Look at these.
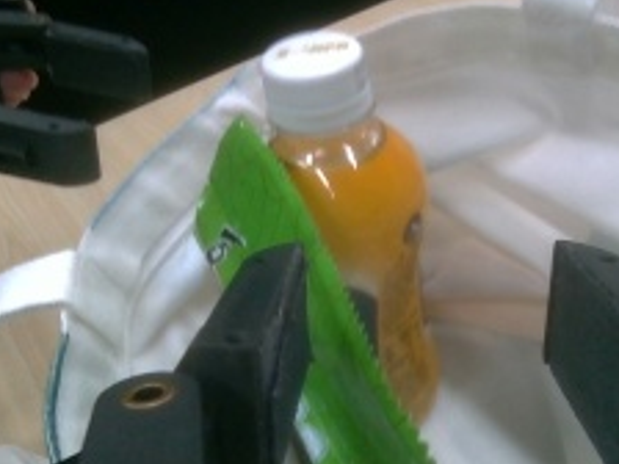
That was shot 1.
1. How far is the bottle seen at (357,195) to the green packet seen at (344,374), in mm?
roughly 71 mm
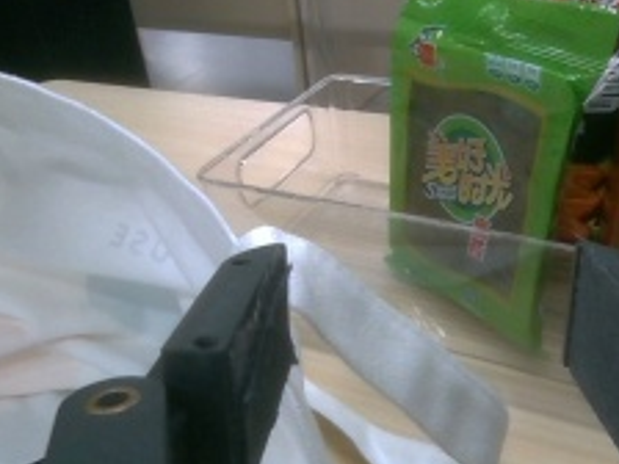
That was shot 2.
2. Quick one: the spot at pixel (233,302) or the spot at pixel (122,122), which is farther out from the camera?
the spot at pixel (122,122)
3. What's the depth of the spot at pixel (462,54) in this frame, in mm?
roughly 247 mm
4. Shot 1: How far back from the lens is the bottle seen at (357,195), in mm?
roughly 177 mm
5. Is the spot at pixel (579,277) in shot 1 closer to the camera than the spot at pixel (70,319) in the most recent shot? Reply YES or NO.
YES
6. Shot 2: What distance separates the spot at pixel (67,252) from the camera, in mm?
roughly 257 mm
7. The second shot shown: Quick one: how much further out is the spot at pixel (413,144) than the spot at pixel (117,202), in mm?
roughly 64 mm
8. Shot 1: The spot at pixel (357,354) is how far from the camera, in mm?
roughly 115 mm
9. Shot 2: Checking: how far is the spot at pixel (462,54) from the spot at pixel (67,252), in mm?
roughly 182 mm
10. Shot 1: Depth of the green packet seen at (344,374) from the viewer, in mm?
roughly 118 mm
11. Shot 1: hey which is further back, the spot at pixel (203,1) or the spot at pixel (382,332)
the spot at pixel (203,1)
